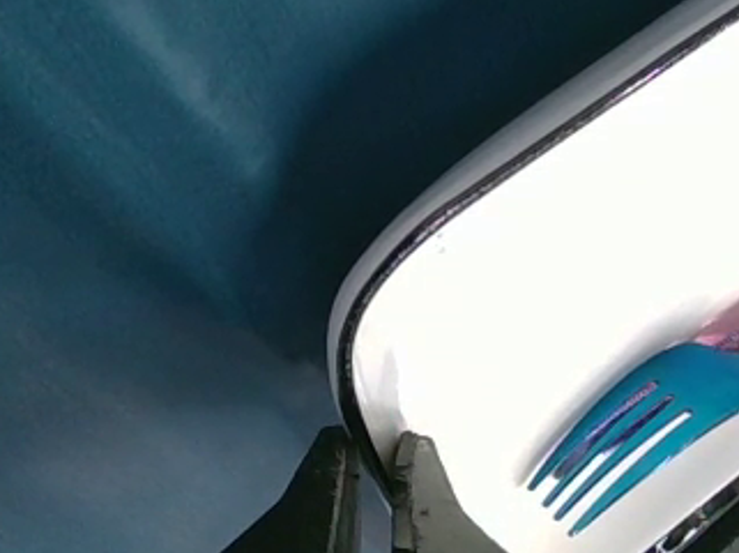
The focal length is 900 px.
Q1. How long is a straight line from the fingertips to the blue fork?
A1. approx 3.9 inches

